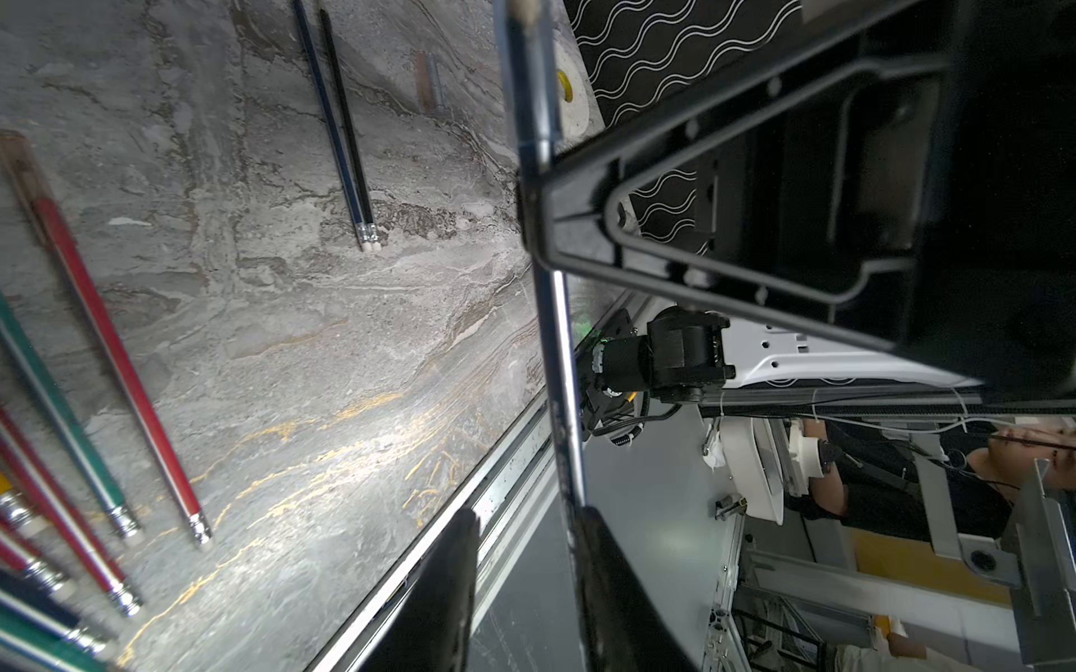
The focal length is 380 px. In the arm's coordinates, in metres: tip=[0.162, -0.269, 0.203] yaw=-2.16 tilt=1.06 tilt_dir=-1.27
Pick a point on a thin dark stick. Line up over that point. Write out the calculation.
Thin dark stick: pixel (364, 222)
Spot straight below the gripper: (283, 477)
Gap right in the picture ≈ 0.025 m
Gap up in the picture ≈ 0.159 m
Picture right, in the arm's axes = (cos(yaw), sin(yaw)) = (cos(-2.16), sin(-2.16)) = (-0.556, -0.831)
Picture up, in the arm's axes = (-sin(yaw), cos(yaw)) = (0.831, -0.556)
Move = gap right * picture right + gap up * picture up = 0.025 * (-0.556, -0.831) + 0.159 * (0.831, -0.556) = (0.118, -0.109) m
Goal = tip + move = (0.162, -0.269) + (0.118, -0.109) = (0.280, -0.378) m
Length of the move = sqrt(0.118^2 + (-0.109)^2) = 0.161 m
Lined up before moving (within 0.02 m)? 0.161 >= 0.02, so no
